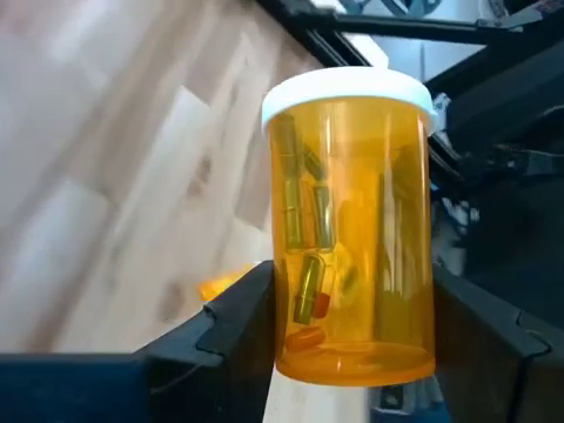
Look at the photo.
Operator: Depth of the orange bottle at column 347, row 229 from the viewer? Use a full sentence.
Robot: The photo places the orange bottle at column 347, row 229 at a depth of 86 mm.
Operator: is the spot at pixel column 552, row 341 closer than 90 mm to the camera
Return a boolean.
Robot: True
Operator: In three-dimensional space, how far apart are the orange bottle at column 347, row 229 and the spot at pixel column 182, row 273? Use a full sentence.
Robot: The spot at pixel column 182, row 273 lies at a distance from the orange bottle at column 347, row 229 of about 266 mm.
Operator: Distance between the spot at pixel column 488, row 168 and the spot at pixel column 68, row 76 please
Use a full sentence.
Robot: A straight line from the spot at pixel column 488, row 168 to the spot at pixel column 68, row 76 would be 692 mm long.
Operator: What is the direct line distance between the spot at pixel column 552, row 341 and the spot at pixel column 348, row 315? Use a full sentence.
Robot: distance from the spot at pixel column 552, row 341 to the spot at pixel column 348, row 315 is roughly 39 mm
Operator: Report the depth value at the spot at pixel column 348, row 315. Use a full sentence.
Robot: The spot at pixel column 348, row 315 has a depth from the camera of 84 mm.
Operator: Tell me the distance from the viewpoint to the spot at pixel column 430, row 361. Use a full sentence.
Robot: From the viewpoint of this photo, the spot at pixel column 430, row 361 is 85 mm away.
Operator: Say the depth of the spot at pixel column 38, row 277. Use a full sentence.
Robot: From the viewpoint of this photo, the spot at pixel column 38, row 277 is 265 mm away.
